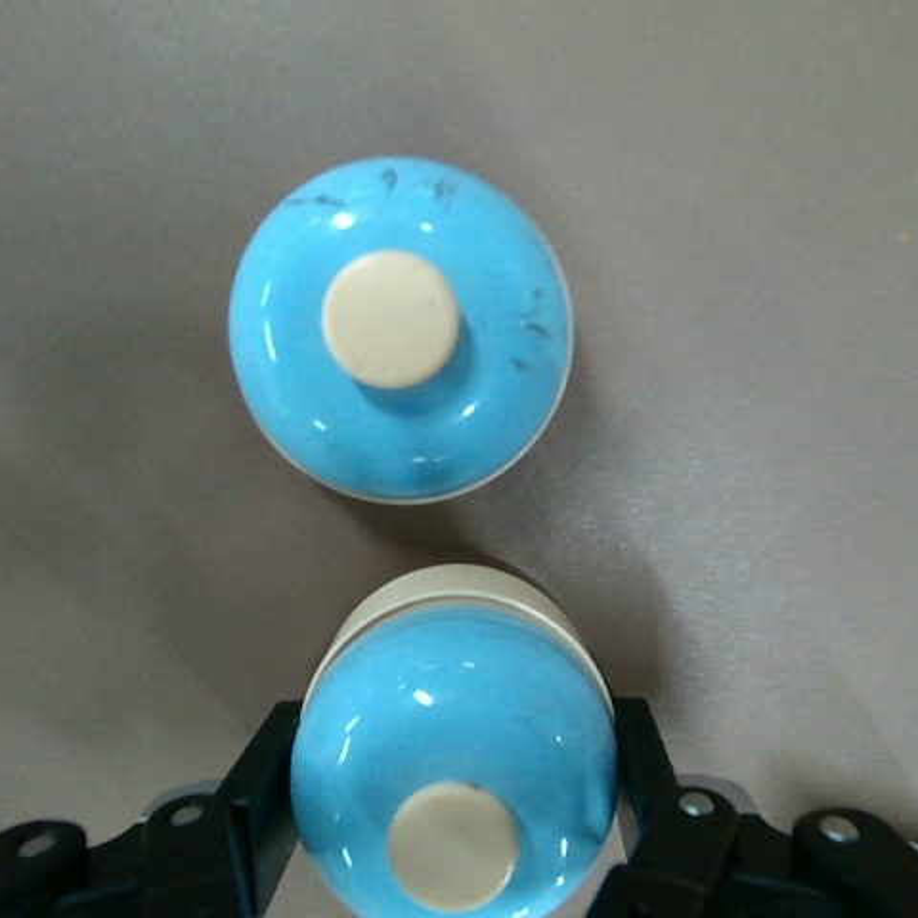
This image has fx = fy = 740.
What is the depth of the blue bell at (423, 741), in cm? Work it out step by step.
Physical span ≈ 5.6 cm
Endpoints: (293, 741), (614, 741)
Span in the image = 614 - 293 = 321 px
Distance from the camera = focal length * physical span / span in the image = 740 * 5.6 / 321 = 12.9 cm
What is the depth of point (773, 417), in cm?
15.4
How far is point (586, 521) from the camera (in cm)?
15.4
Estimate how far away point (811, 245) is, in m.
0.151
